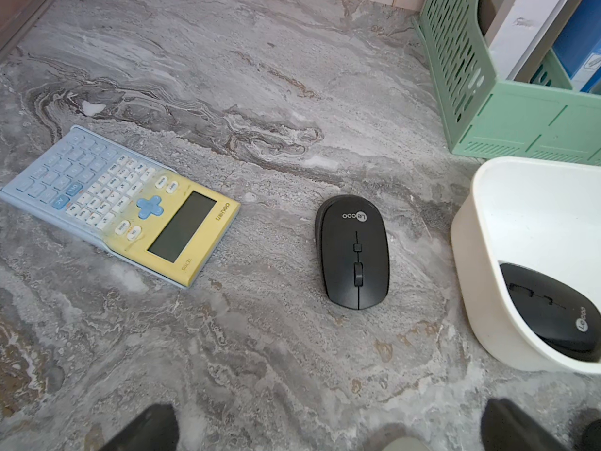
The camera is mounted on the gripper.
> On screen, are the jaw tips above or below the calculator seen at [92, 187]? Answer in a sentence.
The jaw tips appear below the calculator seen at [92, 187] in the picture.
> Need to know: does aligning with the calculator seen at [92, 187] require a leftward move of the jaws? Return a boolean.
true
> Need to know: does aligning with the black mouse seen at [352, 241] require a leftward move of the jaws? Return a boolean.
false
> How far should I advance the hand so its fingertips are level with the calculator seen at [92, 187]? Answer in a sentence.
Counting only the direction the gripper points, the calculator seen at [92, 187] is ahead of the jaw tips by 18.0 cm.
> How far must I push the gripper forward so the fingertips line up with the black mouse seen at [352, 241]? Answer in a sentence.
The remaining forward travel before the fingers are even with the black mouse seen at [352, 241] is 16.2 cm.
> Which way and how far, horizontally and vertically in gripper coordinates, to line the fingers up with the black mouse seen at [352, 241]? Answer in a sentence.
In the gripper frame, pointing the fingers straight at the black mouse seen at [352, 241] calls for a shift of 1.8 cm to the right and 3.8 cm down.
